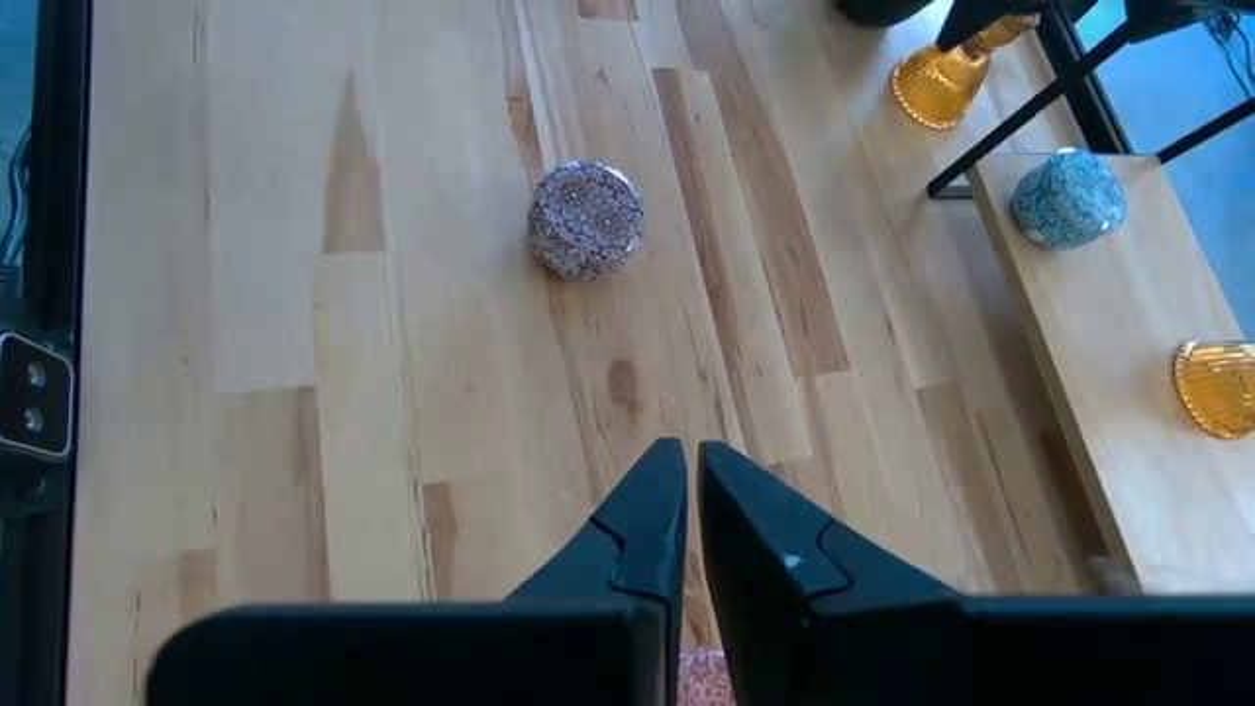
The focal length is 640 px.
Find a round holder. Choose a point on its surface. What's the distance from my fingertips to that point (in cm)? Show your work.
Where the fingertips would meet: pixel (702, 463), depth ≈ 10.9 cm
Round holder: pixel (585, 236), depth ≈ 33.6 cm
Forward = object depth − fingertip depth = 33.6 − 10.9 = 22.7 cm
Right of the fingertips ≈ -4.0 cm
Down from the fingertips ≈ -8.1 cm
Total distance = √(forward² + right² + down²) = √(22.7² + (-4.0)² + (-8.1)²) = 24.4 cm
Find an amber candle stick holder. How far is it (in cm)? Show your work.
Location: (1212, 365)
Edges: (1213, 344), (1213, 434)
Size in the image = 434 − 344 = 90 px
Real size ≈ 6.1 cm
Distance = focal length × real size ÷ size in the image = 640 × 6.1 ÷ 90 = 43.4 cm
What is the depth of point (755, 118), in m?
0.453
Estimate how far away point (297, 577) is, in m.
0.283
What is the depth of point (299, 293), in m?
0.320
